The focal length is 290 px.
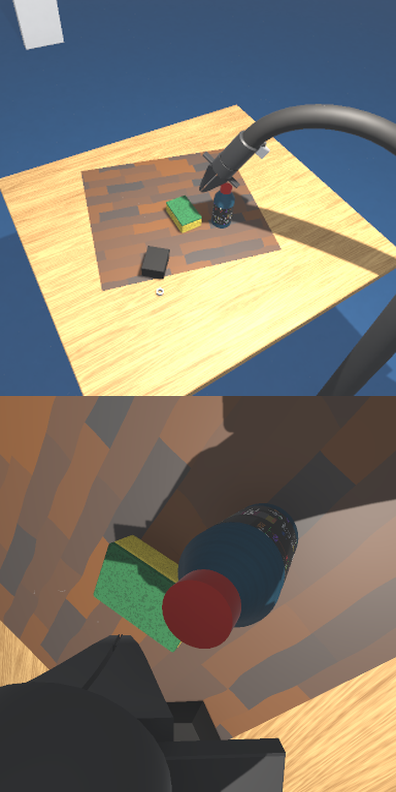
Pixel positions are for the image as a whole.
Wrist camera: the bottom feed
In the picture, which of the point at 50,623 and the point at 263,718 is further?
the point at 50,623

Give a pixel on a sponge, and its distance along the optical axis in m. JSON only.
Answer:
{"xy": [138, 587], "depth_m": 0.246}

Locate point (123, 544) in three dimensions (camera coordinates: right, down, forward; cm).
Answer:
(-6.4, -4.3, 24.7)

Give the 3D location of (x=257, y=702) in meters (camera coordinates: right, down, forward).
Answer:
(0.058, 0.108, 0.291)

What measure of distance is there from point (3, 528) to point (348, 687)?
39.6 cm

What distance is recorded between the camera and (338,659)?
0.242m

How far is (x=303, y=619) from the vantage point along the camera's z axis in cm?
24.0

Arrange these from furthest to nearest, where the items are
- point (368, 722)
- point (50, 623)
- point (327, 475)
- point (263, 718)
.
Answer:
point (50, 623) → point (263, 718) → point (368, 722) → point (327, 475)

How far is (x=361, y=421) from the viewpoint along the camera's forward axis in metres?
0.179

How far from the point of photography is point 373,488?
18.9 cm

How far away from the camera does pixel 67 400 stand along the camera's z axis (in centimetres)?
24.3

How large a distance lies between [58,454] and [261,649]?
10.24 inches

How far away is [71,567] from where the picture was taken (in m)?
0.316

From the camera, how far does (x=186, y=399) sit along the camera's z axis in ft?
0.686

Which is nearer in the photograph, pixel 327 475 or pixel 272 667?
pixel 327 475

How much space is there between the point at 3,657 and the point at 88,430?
38.0 centimetres

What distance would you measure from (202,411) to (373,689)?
0.825ft

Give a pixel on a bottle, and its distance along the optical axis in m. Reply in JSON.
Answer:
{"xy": [230, 576], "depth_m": 0.122}

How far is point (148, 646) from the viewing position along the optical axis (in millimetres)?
318
